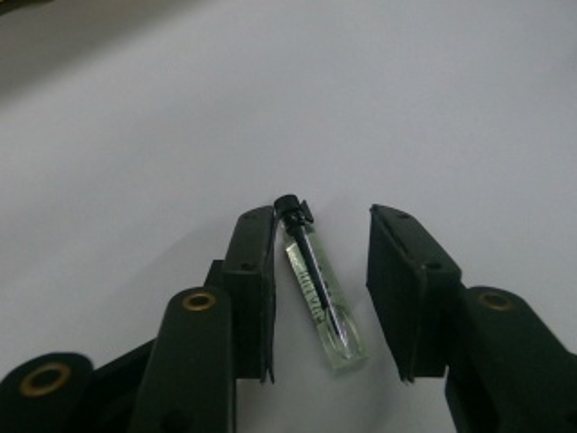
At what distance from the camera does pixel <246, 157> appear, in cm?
Close to 13.6 centimeters.
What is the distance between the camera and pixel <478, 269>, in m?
Roughly 0.123 meters from the viewpoint.
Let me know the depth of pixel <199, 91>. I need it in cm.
About 14.9 centimeters.
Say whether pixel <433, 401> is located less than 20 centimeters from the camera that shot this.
Yes
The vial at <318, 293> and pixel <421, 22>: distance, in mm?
It's about 138 millimeters.
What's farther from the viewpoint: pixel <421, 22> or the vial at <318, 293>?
The more distant is pixel <421, 22>.
